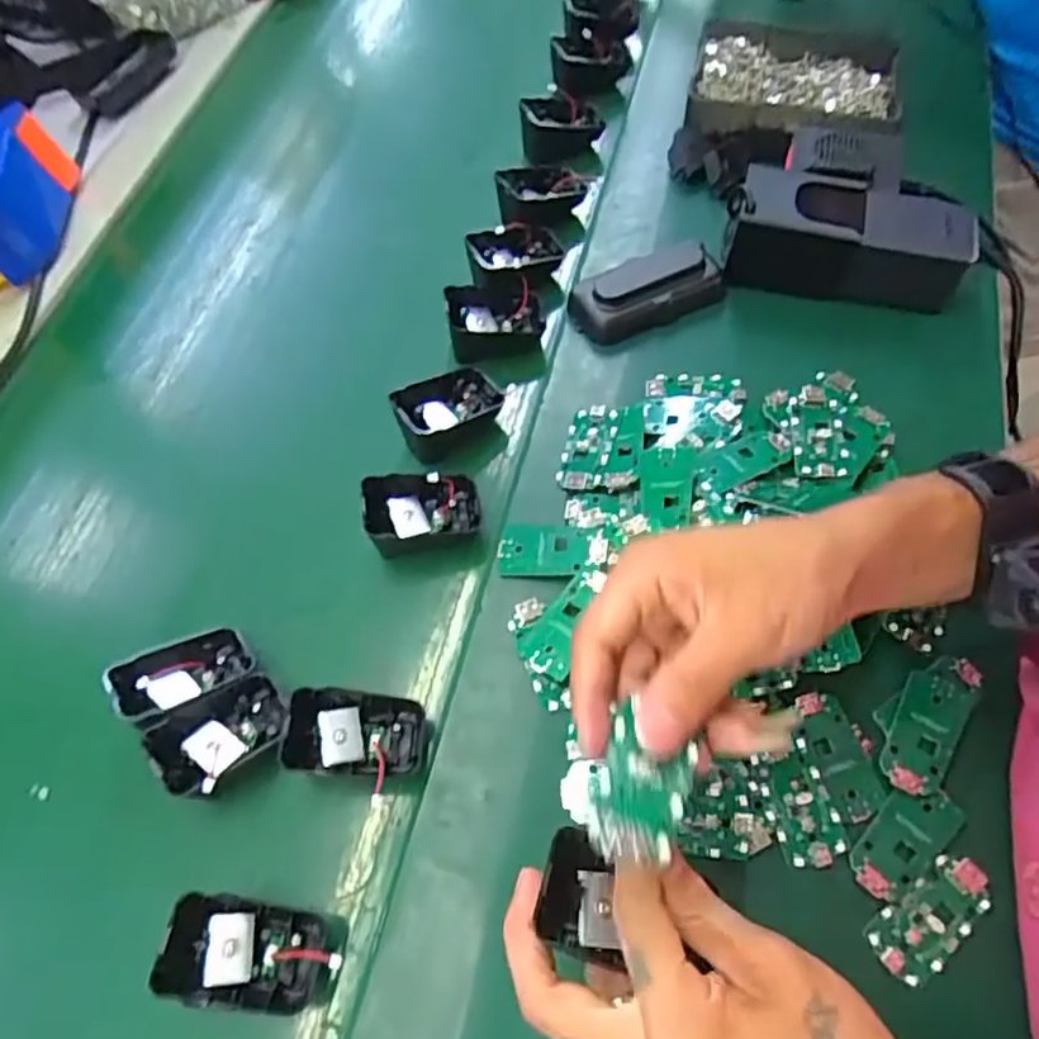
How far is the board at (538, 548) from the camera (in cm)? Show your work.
Edges: (497, 551), (588, 553)
True size ~ 5.4 cm
Size in the image = sqrt((588 - 497)**2 + (553 - 551)**2) = 91 px
Focal length ~ 740 px
Depth = focal length * true size / size in the image = 740 * 5.4 / 91 = 43.9 cm
